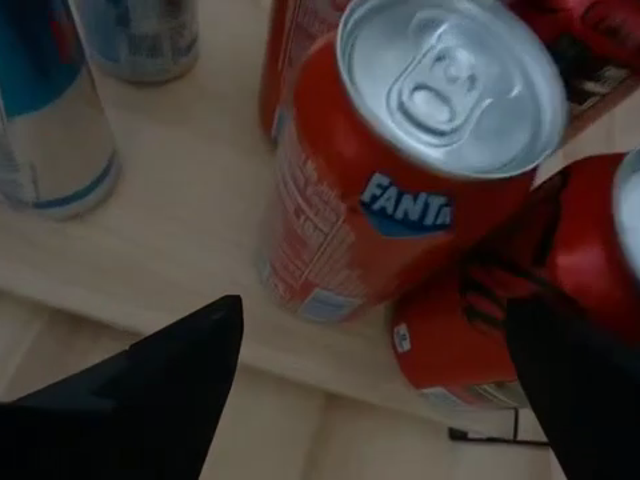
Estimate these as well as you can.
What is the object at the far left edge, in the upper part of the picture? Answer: A blue and silver can
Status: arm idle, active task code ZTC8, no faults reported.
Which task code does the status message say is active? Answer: The active task code is ZTC8.
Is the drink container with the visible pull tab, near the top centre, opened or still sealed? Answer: Still sealed
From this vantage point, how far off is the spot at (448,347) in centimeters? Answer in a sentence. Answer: The spot at (448,347) sits about 15.2 centimetres away.
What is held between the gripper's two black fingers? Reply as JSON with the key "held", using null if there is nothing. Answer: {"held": null}
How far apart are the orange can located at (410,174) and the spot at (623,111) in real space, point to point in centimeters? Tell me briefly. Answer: Looks like 40.0 centimetres.
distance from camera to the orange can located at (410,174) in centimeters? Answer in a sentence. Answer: The depth is 8.8 centimetres.
